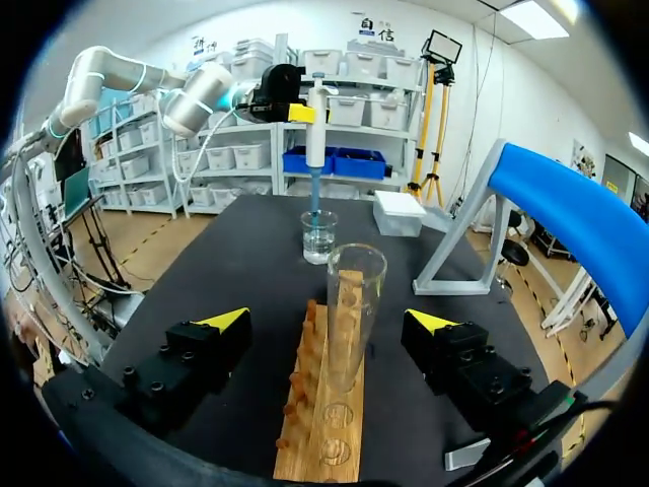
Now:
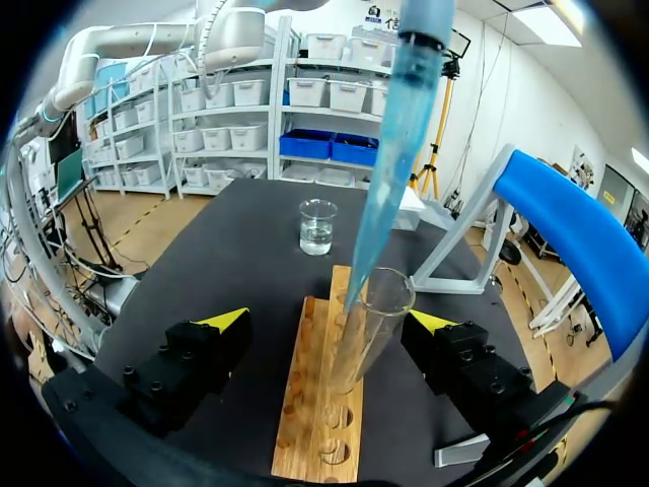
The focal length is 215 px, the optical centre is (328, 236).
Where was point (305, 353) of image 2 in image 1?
[308, 357]
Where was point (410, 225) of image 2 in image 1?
[412, 232]
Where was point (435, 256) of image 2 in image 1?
[436, 258]
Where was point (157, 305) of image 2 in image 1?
[163, 314]
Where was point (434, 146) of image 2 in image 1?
[435, 154]
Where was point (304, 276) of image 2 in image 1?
[307, 284]
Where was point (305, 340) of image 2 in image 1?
[308, 344]
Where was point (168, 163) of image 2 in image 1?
[174, 183]
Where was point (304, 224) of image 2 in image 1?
[307, 234]
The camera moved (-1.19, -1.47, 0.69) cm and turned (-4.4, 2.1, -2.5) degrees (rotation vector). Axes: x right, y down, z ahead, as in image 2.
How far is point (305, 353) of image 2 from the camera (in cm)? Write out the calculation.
Same point in image 1: (308, 357)
Lens distortion: too large to triangulate
Estimated depth ≈ 22.3 cm
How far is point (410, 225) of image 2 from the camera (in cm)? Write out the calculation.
Same point in image 1: (412, 232)
Lens distortion: small
Without the rotation = (412, 232) rotated by (4.4, -2.1, 2.5) degrees = (404, 219)
Shift in x = 404 − 410 = -6 px, too small to triangulate
Estimated depth ≈ 48.6 cm
